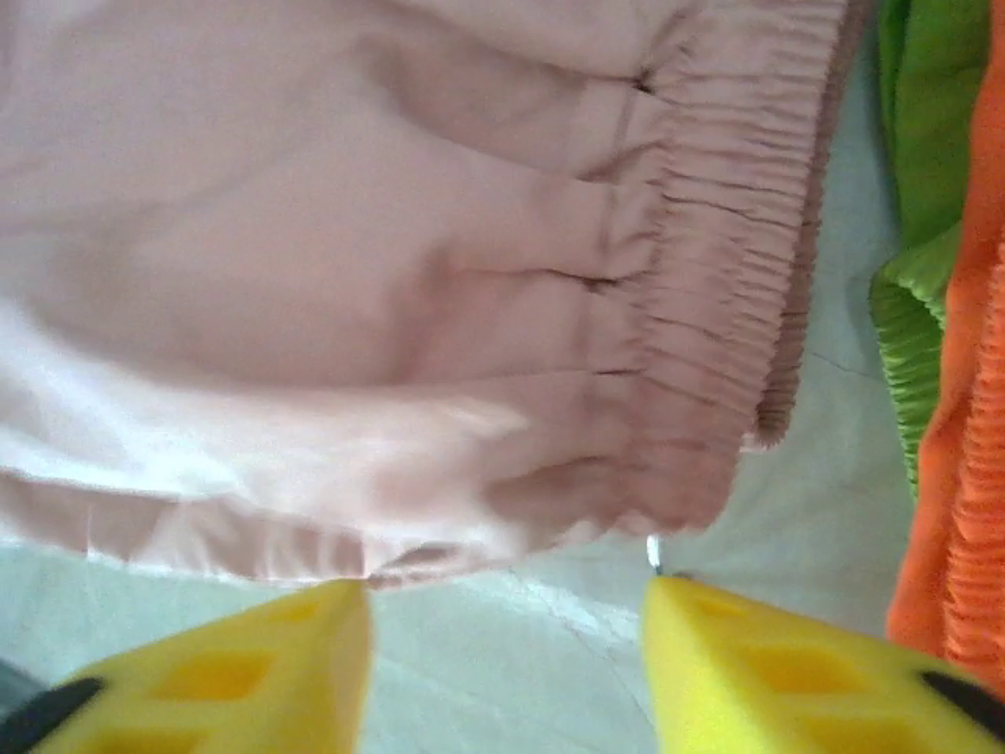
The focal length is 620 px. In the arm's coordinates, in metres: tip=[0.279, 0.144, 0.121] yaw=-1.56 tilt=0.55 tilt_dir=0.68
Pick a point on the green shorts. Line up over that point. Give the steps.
Green shorts: at (928, 204)
Where the gripper would land: (628, 476)
Gap right in the picture ≈ 0.074 m
Gap up in the picture ≈ 0.072 m
Picture right, in the arm's axes = (cos(yaw), sin(yaw)) = (cos(-1.56), sin(-1.56)) = (0.011, -1.000)
Picture up, in the arm's axes = (-sin(yaw), cos(yaw)) = (1.000, 0.011)
Move = gap right × picture right + gap up × picture up = 0.074 × (0.011, -1.000) + 0.072 × (1.000, 0.011) = (0.073, -0.073) m
Target = tip + move = (0.279, 0.144) + (0.073, -0.073) = (0.352, 0.071) m
Distance to move = √(0.073² + (-0.073)²) = 0.103 m
Lined up to begin with (within 0.02 m)? 0.103 ≥ 0.02, so no
